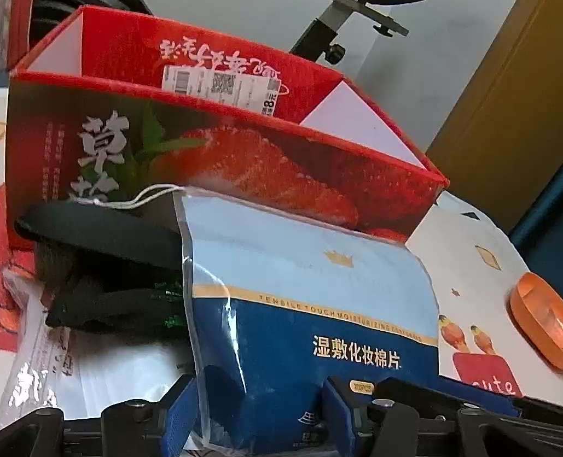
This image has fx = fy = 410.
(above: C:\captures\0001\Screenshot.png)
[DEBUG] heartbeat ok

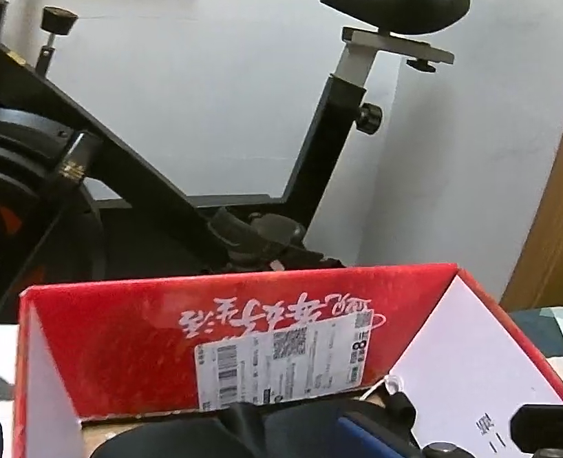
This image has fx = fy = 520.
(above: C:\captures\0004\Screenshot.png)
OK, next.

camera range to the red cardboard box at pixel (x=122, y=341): 0.292m.
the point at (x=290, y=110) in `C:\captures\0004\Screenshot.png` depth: 1.096m.
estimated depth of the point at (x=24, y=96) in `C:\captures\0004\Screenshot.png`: 0.692m.
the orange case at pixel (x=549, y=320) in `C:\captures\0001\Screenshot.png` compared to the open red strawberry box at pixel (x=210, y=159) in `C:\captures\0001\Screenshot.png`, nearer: The open red strawberry box.
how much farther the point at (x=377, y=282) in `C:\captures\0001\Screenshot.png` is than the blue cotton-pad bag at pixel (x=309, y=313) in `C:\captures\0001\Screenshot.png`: 0.042m.
